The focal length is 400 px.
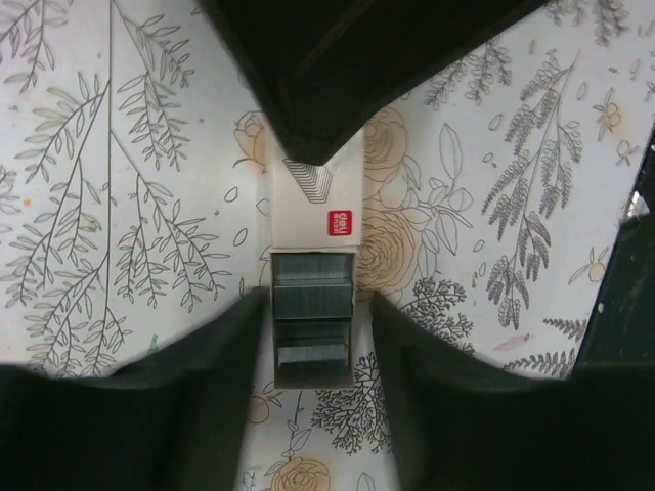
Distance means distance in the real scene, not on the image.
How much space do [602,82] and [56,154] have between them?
20.0 centimetres

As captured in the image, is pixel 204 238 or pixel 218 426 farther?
pixel 204 238

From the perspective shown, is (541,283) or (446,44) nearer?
(446,44)

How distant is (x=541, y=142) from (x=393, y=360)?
0.11m

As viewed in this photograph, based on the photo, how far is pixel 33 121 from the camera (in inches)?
5.02

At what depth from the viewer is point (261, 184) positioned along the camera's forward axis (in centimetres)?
14.3

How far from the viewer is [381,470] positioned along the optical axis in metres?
0.18

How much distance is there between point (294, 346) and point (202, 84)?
94 millimetres

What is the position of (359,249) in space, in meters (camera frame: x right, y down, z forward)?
(0.015, 0.000, 0.153)

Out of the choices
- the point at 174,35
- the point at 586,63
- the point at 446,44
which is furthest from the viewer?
the point at 586,63

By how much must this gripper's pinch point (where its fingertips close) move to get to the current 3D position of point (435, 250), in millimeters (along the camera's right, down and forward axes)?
(47, -18, 9)

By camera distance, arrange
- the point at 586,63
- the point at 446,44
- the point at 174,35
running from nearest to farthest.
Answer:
1. the point at 446,44
2. the point at 174,35
3. the point at 586,63

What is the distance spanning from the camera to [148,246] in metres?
0.14

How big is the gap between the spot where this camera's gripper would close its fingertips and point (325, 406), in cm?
5.0

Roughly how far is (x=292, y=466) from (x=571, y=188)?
0.16 metres

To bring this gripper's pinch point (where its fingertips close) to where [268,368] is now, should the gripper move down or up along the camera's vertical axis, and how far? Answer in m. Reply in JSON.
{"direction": "down", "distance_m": 0.029}

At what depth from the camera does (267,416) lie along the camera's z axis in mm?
163

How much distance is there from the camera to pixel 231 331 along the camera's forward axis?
0.10 m

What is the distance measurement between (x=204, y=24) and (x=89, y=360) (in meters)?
0.12

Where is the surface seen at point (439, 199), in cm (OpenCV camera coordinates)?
(4.6, -1.9, 15.4)

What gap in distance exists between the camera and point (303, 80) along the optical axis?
0.09 m

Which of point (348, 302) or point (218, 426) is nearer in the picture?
point (218, 426)

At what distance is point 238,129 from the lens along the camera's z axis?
0.14 meters

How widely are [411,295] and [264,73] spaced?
0.352ft

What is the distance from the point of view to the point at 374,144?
0.477ft

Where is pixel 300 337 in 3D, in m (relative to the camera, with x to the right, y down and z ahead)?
(-0.007, 0.031, 0.141)

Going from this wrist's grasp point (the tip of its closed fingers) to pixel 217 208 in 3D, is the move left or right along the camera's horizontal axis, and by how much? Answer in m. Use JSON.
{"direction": "left", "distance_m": 0.035}
